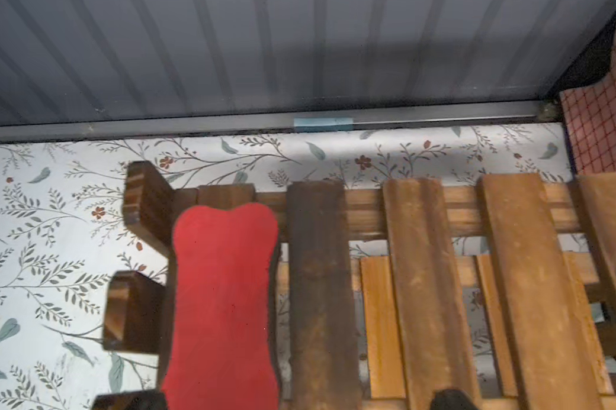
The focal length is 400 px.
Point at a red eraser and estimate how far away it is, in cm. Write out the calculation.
Location: (219, 386)
Opposite edges: (174, 320), (269, 319)
Apparent span = √((269 − 174)² + (320 − 319)²) = 95 px
True span ≈ 3.3 cm
Distance = focal length × true span ÷ apparent span = 400 × 3.3 ÷ 95 = 13.9 cm
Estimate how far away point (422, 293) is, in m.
0.15
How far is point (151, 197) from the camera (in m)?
0.15
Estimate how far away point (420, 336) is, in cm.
14.6
